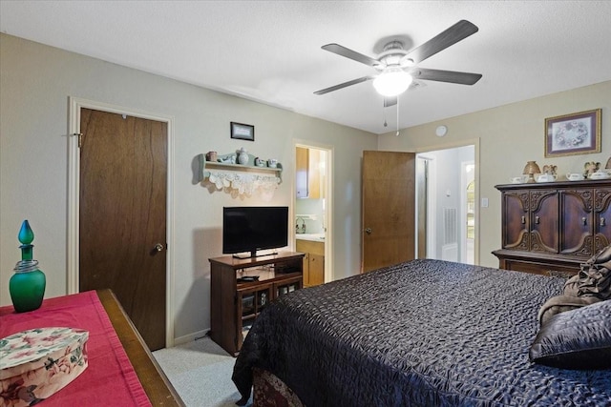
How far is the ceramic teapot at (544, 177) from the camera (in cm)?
290.2
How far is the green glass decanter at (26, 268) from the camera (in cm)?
122.6
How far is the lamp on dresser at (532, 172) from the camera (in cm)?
302.5
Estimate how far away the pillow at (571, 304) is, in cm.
111.7
